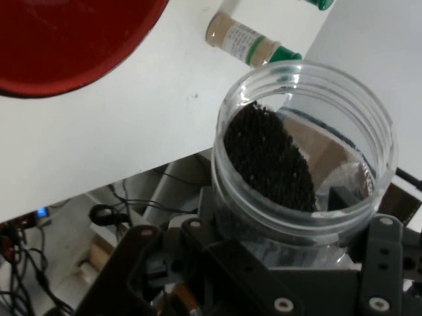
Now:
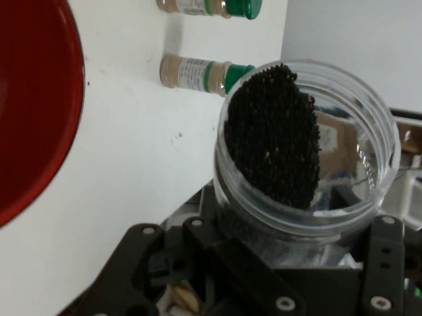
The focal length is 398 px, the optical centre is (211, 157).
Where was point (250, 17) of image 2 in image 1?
[321, 7]
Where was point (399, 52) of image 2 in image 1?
[402, 104]
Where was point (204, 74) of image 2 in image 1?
[252, 44]
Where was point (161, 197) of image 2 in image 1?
[157, 148]
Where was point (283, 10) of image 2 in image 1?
[320, 22]
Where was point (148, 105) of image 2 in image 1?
[185, 53]
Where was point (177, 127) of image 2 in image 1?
[198, 87]
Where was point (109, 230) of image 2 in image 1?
[104, 157]
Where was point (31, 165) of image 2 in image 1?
[92, 54]
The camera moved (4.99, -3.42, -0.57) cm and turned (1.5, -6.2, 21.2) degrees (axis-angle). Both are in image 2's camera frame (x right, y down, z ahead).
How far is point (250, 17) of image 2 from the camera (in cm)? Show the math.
Match in image 1: (321, 7)
Lens distortion: small
Without the rotation = (321, 7) rotated by (-1.5, 6.2, -21.2) degrees = (304, -23)
Parallax in x = 304 − 250 = 54 px
Pixels from centre = 304 − 211 = 93 px
Depth = (focal length × move right − pixels from centre × move ahead) ÷ parallax = (398 × 4.99 − 93 × (-0.57)) ÷ 54 = (1986.02 − (-53.01)) ÷ 54 = 2039.03 ÷ 54 = 37.8 cm
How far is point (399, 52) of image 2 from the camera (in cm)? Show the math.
Match in image 1: (402, 104)
Lens distortion: small
Without the rotation = (402, 104) rotated by (-1.5, 6.2, -21.2) degrees = (423, 35)
Parallax in x = 423 − 399 = 24 px
Pixels from centre = 423 − 211 = 212 px
Depth = (focal length × move right − pixels from centre × move ahead) ÷ parallax = (398 × 4.99 − 212 × (-0.57)) ÷ 24 = (1986.02 − (-120.84)) ÷ 24 = 2106.86 ÷ 24 = 87.8 cm
